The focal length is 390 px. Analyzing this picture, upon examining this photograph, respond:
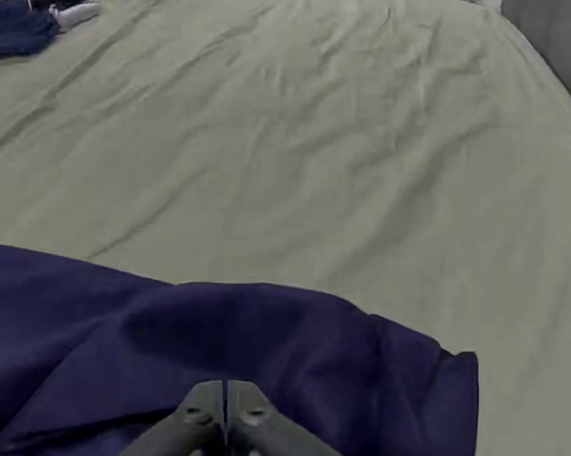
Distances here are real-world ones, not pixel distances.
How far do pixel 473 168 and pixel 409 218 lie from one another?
4.91 inches

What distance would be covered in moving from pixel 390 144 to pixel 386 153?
1.8 cm

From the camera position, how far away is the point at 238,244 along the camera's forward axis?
31.7 cm

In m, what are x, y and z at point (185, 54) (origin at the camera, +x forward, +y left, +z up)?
(0.535, 0.145, 0.263)

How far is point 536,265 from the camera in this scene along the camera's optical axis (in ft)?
1.063

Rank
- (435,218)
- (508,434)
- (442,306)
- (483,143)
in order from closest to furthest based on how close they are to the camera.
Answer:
(508,434) < (442,306) < (435,218) < (483,143)

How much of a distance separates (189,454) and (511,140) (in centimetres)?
51.6

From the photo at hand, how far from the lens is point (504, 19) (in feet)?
2.696

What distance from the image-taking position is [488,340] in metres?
0.274

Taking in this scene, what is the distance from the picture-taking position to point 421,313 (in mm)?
287

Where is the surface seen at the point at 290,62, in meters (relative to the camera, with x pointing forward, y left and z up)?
(0.528, -0.012, 0.238)

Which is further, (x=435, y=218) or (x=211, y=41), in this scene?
(x=211, y=41)

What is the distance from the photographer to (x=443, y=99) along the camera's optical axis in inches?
19.52

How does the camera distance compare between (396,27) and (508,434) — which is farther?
(396,27)

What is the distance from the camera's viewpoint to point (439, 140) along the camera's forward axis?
0.431 m

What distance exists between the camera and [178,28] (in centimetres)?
60.9

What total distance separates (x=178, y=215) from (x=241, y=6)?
0.571 metres

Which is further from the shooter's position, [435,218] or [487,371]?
[435,218]

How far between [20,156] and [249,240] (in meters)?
0.296

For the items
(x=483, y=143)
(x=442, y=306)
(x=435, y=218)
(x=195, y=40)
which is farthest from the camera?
(x=195, y=40)

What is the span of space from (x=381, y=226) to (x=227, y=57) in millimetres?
356

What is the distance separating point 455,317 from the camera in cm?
28.6

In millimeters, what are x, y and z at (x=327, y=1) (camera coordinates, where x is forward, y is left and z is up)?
(747, -104, 484)
